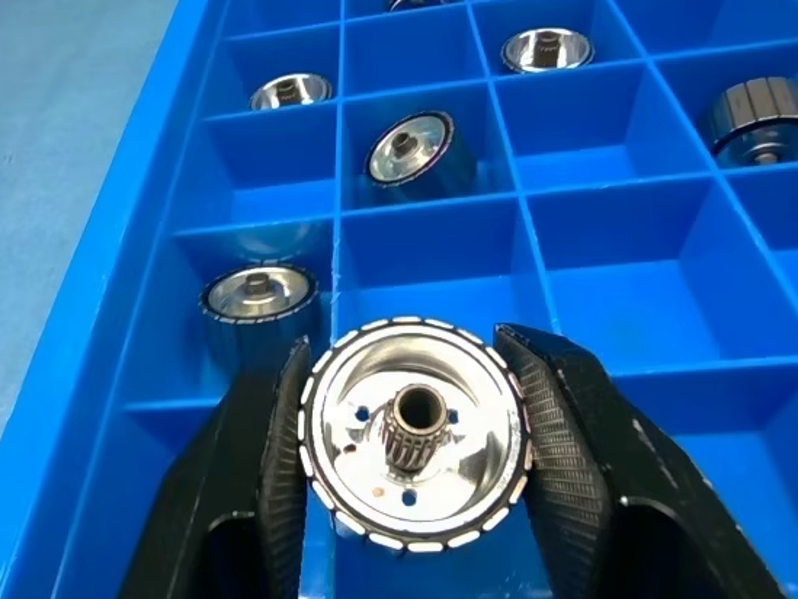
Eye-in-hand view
I'd like the distance from the camera to the metal roller at (416,448).

3.2 in

What's the actual width across the metal roller at (416,448)?

1.4 in

